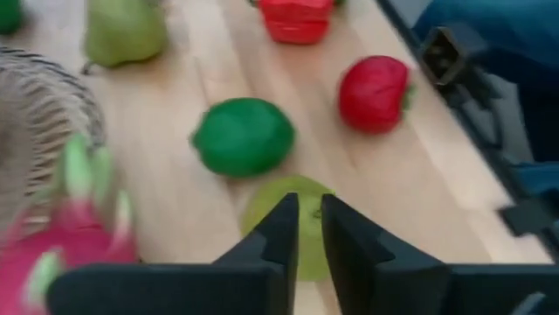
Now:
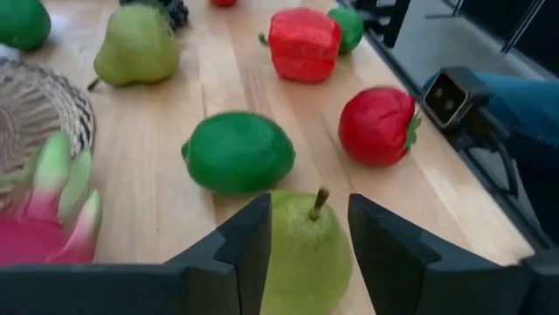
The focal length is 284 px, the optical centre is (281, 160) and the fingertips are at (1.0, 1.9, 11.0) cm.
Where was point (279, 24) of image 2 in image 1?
out of view
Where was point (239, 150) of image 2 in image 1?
[246, 139]
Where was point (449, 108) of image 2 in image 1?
[443, 65]
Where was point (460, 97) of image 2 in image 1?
[455, 57]
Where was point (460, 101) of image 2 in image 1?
[455, 60]
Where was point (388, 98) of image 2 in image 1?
[383, 71]
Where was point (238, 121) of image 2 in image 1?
[241, 108]
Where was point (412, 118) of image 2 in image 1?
[407, 88]
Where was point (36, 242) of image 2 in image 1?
[89, 246]
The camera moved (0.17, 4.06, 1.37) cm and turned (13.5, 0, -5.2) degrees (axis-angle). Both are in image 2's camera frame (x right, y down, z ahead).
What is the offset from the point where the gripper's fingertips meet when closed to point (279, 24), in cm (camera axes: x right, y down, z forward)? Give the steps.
Match in image 1: out of view, so can't triangulate
Depth ≈ 30.1 cm
Right of the camera = (x - centre x) · depth / focal length = (279 - 281) · 30.1 / 284 = -0.2 cm
Down from the camera = (y - centre y) · depth / focal length = (24 - 160) · 30.1 / 284 = -14.4 cm
From the fingertips = (right, down, depth) - fingertips = (-0.2, -14.4, 30.1) - (1.0, 1.9, 11.0) = (-1.2, -16.3, 19.1) cm
Between the fingers? no
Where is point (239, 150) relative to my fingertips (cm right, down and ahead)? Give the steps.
Match in image 1: (246, 139)
Lens distortion: small
Corrected for the turn = (246, 139) rotated by (-13.5, 0, 5.2) degrees = (245, 203)
Parallax in y = 203 - 150 = 53 px
Pixels from centre = 203 - 160 = 43 px
Depth = (focal length · move down - pixels from centre · move ahead) / parallax = (284 · 4.06 - 43 · 1.37) / 53 = (1153.04 - 58.91) / 53 = 1094.13 / 53 = 20.6 cm
Right of the camera = (x - centre x) · depth / focal length = (239 - 281) · 20.6 / 284 = -3.0 cm
Down from the camera = (y - centre y) · depth / focal length = (150 - 160) · 20.6 / 284 = -0.7 cm
From the fingertips = (right, down, depth) - fingertips = (-3.0, -0.7, 20.6) - (1.0, 1.9, 11.0) = (-4.0, -2.6, 9.6) cm
Between the fingers? no
